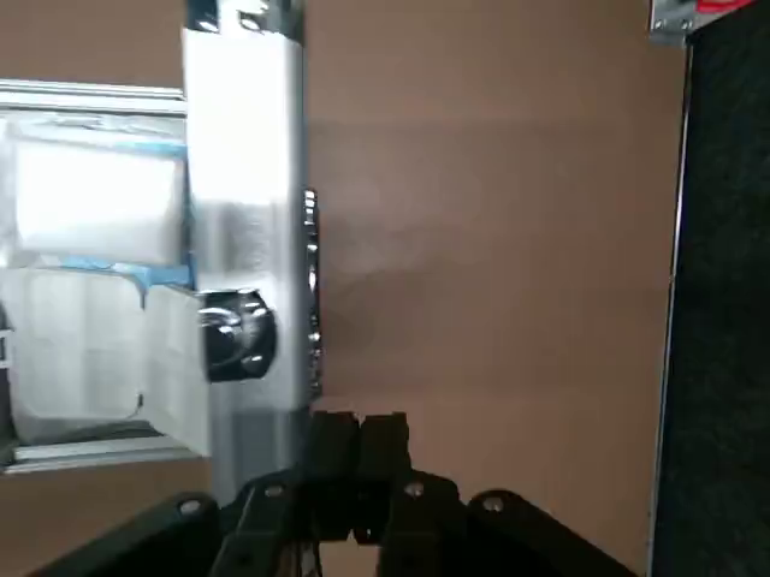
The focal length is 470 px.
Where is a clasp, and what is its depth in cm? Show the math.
Pixel: (237, 337)
Opposite edges: (234, 291), (243, 380)
Apparent size = √((243 - 234)² + (380 - 291)²) = 89 px
Real size ≈ 3.2 cm
Distance from the camera = focal length · real size / apparent size = 470 · 3.2 / 89 = 16.9 cm
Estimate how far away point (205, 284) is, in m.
0.159
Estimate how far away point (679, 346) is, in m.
0.553
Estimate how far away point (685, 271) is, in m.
0.541
